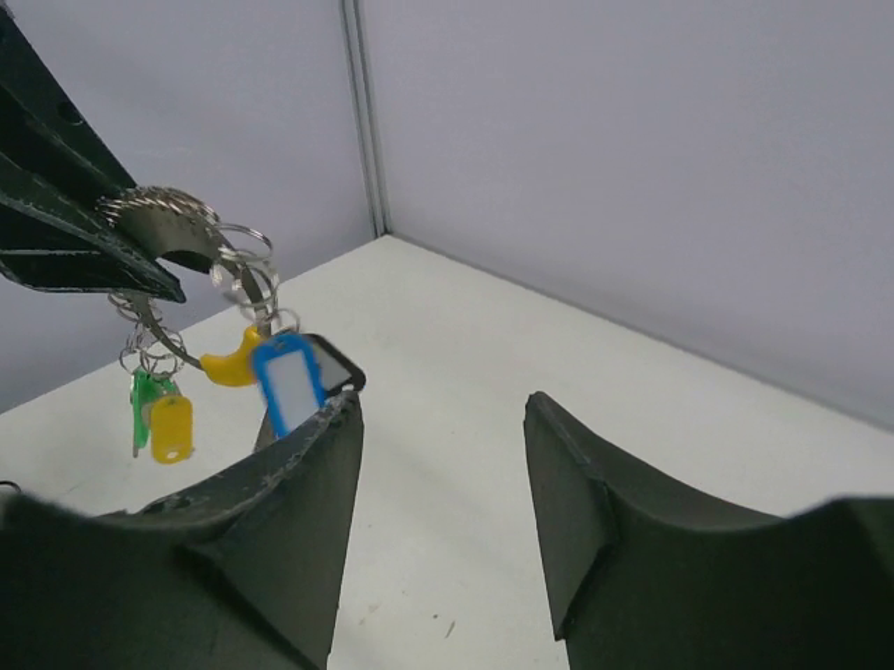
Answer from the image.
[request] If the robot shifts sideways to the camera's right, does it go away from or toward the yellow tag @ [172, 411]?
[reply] away from
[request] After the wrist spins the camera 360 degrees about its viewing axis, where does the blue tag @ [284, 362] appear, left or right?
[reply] left
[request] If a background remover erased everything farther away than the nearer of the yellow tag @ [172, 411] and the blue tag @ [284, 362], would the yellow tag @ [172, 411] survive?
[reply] no
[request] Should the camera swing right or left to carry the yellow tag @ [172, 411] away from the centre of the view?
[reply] right
